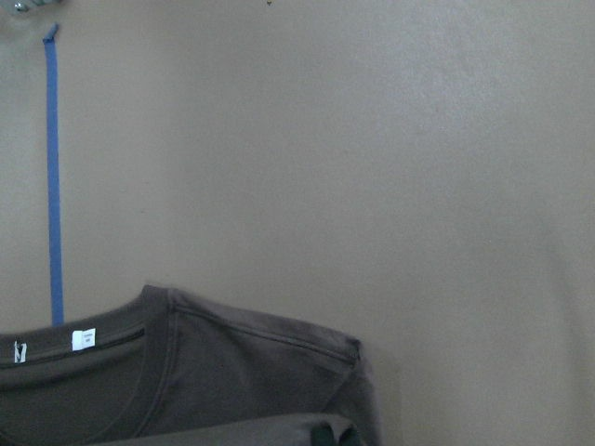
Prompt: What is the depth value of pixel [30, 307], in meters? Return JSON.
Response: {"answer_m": 0.318}

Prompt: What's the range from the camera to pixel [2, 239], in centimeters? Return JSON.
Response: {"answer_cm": 33.3}

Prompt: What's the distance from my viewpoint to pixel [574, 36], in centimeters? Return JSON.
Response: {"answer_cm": 26.2}

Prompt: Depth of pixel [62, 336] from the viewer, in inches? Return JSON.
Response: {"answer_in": 12.1}

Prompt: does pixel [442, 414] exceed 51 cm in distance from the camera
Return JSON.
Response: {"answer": false}

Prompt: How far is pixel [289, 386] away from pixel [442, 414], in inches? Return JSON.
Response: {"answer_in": 3.6}

